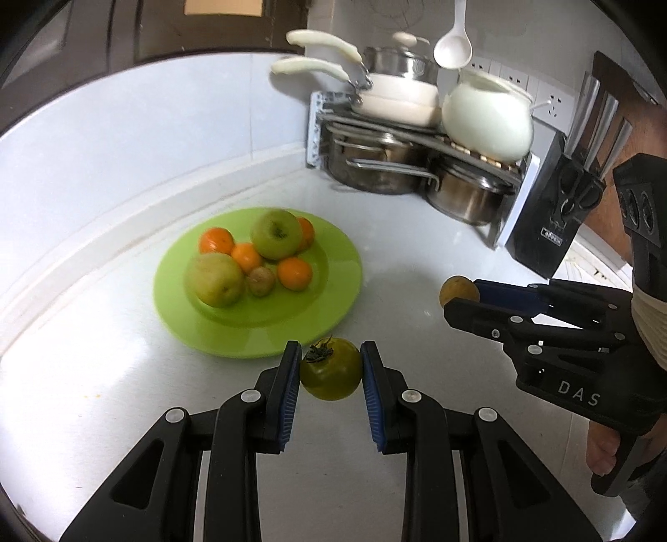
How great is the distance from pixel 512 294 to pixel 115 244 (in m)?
0.441

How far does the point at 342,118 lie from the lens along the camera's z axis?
375 millimetres

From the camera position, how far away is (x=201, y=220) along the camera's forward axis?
0.340 metres

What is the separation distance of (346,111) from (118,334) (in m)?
0.491

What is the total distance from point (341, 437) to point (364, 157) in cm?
39.2

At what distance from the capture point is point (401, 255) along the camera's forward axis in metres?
0.316

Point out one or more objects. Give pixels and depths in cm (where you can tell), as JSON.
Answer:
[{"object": "green apple", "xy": [276, 234], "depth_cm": 22.5}, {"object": "yellow-green pear", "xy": [215, 279], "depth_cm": 20.0}, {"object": "black knife block", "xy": [555, 221]}, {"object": "small brown fruit", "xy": [261, 282], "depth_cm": 22.7}, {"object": "pot rack", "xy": [460, 151], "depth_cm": 30.4}, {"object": "white kettle", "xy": [488, 121], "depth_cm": 24.9}]

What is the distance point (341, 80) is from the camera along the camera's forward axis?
0.338 metres

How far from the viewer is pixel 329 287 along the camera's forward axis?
248mm

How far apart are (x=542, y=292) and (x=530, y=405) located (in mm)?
138

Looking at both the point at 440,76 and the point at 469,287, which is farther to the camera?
the point at 440,76

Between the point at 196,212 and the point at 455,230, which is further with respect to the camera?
the point at 455,230

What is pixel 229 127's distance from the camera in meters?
0.332

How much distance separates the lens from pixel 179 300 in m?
0.215

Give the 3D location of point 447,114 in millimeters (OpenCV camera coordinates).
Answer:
(174, -253, 296)

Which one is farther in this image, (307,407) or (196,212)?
(196,212)

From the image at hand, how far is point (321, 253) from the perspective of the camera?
286mm

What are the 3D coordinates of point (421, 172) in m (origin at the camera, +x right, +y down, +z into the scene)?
(0.148, -0.182, 0.376)
